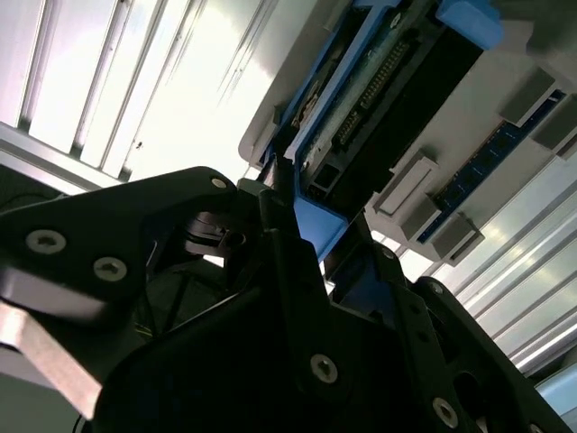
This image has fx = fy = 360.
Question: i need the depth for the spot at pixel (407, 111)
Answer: 0.10 metres.

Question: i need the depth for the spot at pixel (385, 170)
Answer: 0.11 metres.

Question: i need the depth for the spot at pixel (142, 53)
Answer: 0.24 metres.

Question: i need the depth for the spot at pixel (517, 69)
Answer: 0.24 metres.

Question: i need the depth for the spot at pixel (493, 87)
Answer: 0.24 metres.

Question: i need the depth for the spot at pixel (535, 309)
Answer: 0.36 metres.

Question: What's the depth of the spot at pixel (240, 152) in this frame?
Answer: 0.27 metres.

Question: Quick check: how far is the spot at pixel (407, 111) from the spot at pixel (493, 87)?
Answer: 0.18 metres.

